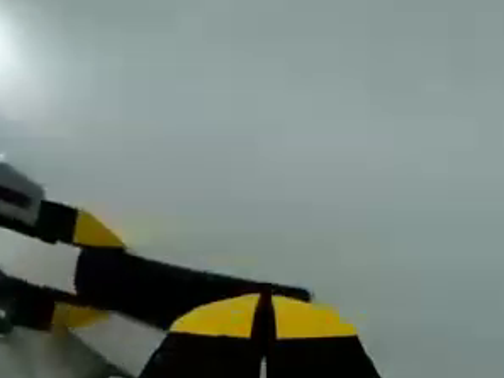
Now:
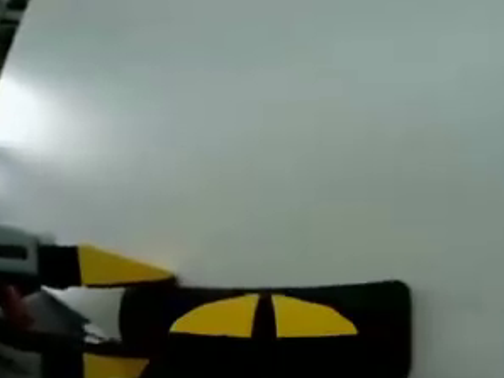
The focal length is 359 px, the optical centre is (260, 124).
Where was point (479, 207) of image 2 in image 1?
[376, 316]
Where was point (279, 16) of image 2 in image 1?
[277, 117]
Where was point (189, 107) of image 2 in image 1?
[176, 159]
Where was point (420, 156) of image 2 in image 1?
[347, 271]
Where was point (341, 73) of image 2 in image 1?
[312, 190]
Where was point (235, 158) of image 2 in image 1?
[208, 221]
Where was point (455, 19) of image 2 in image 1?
[408, 183]
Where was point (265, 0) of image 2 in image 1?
[269, 96]
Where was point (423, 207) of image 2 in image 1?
[339, 305]
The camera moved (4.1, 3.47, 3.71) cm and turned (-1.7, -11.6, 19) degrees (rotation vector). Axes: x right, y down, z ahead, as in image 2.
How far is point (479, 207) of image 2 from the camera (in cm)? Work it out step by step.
Match in image 1: (376, 316)
Lens distortion: too large to triangulate
Depth by eye ≈ 10.0 cm
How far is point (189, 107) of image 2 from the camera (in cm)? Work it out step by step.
Match in image 1: (176, 159)
Lens distortion: small
Without the rotation = (176, 159) rotated by (1.7, 11.6, -19) degrees = (263, 161)
Shift in x = 263 - 189 = 74 px
Pixels from centre = 263 - 260 = 3 px
Depth = (focal length × move right - pixels from centre × move ahead) / shift = (359 × 4.1 - 3 × 3.71) / 74 = (1471.9 - 11.13) / 74 = 1460.77 / 74 = 19.7 cm
